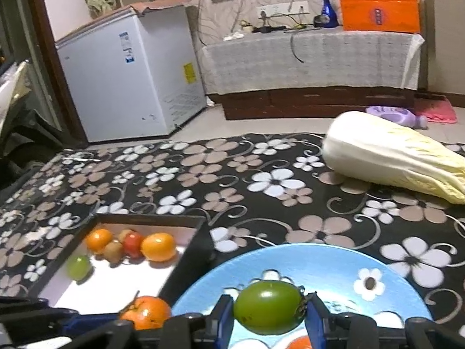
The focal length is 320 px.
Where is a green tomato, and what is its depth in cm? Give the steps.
Pixel: (267, 307)
Edges: (270, 279), (270, 335)
Span in pixels = 335 - 279 = 56 px
Actual span ≈ 2.4 cm
Depth = focal length · actual span / span in pixels = 320 · 2.4 / 56 = 13.7 cm
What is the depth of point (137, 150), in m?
0.64
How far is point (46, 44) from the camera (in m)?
1.60
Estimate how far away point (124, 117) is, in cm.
189.7
